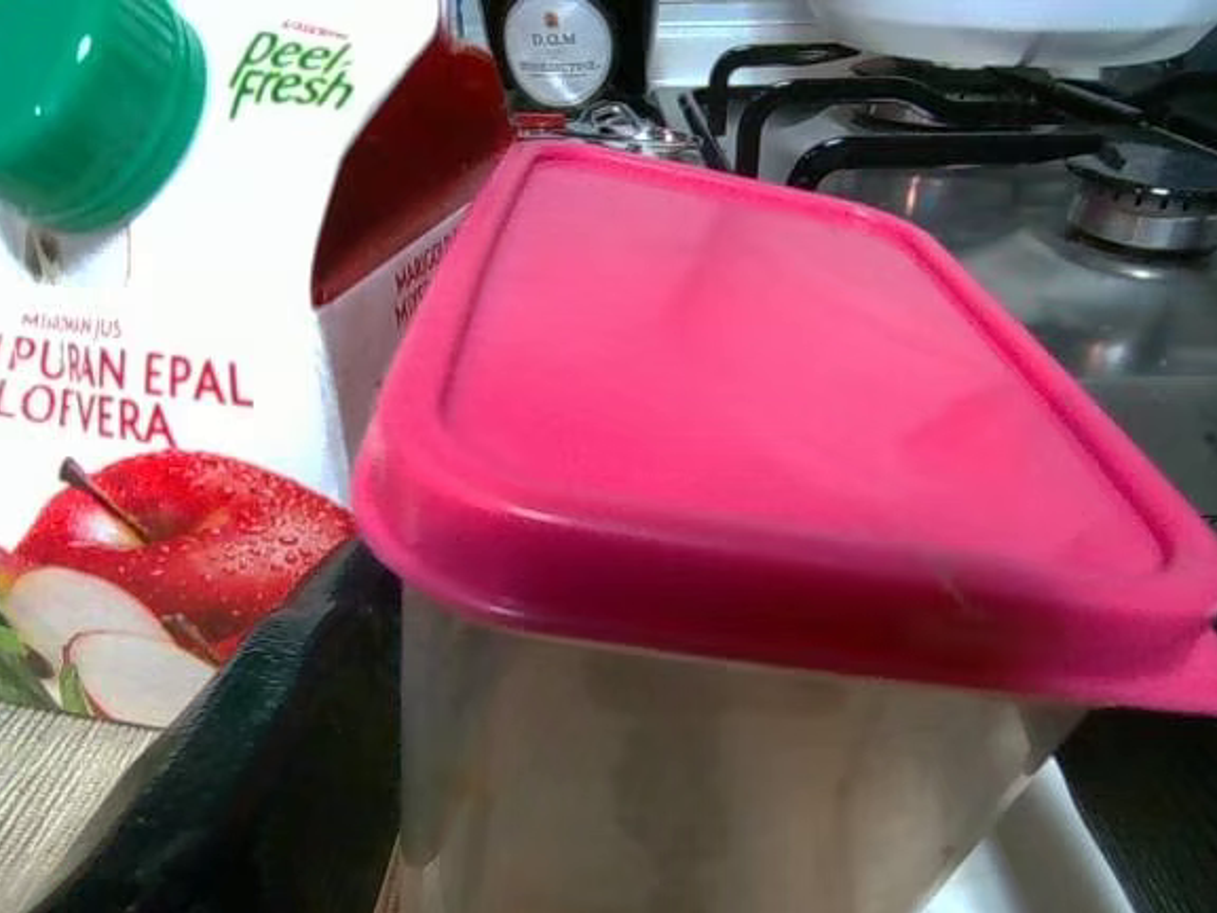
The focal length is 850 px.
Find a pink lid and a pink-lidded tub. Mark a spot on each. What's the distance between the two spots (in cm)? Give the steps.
Pink lid: at (704, 413), depth: about 6.5 cm
Pink-lidded tub: at (774, 550), depth: about 5.3 cm
Gap across the image: about 1.0 cm
Depth gap = 6.5 - 5.3 = 1.2 cm
Distance = sqrt(gap across the image^2 + depth gap^2) = sqrt(1.0^2 + 1.2^2) = 1.6 cm
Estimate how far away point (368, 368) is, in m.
0.098
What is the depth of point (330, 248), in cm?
8.9
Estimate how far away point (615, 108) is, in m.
0.412
